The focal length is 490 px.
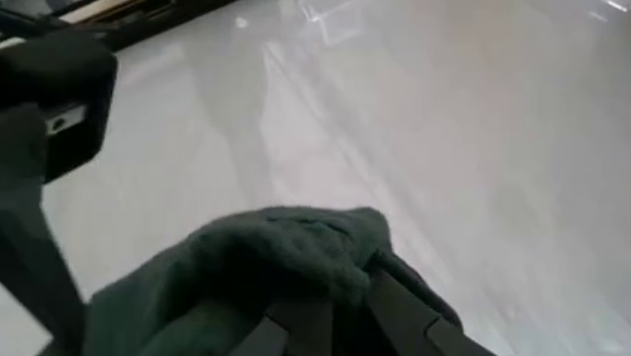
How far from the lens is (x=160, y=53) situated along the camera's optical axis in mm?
535

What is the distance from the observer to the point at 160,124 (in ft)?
1.465

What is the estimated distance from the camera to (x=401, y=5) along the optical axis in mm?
491

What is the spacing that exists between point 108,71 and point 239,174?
0.200 metres

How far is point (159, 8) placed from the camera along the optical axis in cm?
56.2

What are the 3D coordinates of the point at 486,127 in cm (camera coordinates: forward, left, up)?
(35.8, -12.2, 3.6)

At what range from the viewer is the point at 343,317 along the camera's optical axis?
0.086 meters

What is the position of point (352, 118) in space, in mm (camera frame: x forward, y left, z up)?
(396, -29, 47)

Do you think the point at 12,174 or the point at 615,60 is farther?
the point at 615,60

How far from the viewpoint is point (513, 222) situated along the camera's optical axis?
0.301 metres

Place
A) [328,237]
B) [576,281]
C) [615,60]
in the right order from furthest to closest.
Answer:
[615,60] → [576,281] → [328,237]

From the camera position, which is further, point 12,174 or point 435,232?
point 435,232

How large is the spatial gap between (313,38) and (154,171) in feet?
0.674

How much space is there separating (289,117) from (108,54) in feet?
0.763

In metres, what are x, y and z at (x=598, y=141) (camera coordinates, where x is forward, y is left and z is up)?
(0.327, -0.184, 0.024)

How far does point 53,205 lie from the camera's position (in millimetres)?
404

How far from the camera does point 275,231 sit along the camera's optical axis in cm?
9.8

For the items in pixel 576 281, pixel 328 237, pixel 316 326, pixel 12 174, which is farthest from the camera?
pixel 576 281

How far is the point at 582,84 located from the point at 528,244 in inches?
5.80

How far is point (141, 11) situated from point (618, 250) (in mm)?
531

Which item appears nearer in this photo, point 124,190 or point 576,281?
point 576,281

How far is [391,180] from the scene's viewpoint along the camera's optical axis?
344mm

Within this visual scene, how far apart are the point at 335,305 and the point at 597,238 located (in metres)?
0.253
